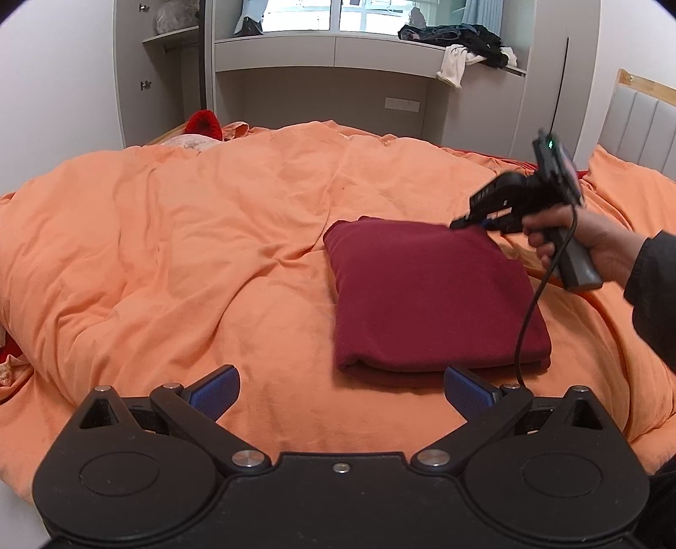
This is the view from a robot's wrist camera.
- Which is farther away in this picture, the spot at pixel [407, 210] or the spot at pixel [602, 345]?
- the spot at pixel [407, 210]
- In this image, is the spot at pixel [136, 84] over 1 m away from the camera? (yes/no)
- yes
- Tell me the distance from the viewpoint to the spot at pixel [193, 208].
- 0.46 m
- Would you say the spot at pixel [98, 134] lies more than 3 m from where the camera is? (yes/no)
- no
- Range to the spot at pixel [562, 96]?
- 1.40 m
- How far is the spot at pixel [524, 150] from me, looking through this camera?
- 1.72 m
